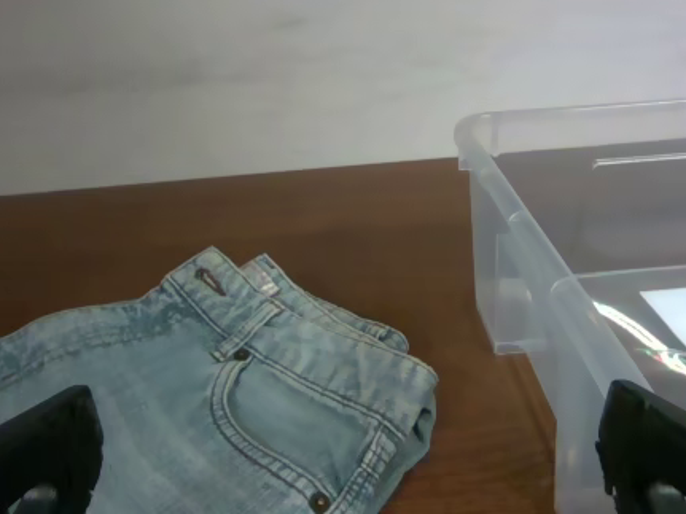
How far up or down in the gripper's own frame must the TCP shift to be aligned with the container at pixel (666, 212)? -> Down 83 millimeters.
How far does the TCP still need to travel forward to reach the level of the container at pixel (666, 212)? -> 275 millimeters.
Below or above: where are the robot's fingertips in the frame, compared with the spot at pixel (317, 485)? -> Above.
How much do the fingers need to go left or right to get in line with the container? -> Right 228 millimeters.
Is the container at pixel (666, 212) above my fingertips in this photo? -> Yes.
